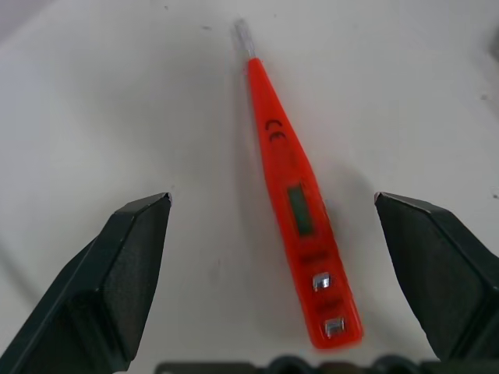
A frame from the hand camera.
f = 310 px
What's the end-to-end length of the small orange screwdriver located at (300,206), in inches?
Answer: Best guess, 4.7 inches.
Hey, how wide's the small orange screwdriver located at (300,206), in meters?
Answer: Something like 0.016 meters.
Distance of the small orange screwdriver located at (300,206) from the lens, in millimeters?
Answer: Roughly 101 millimeters.
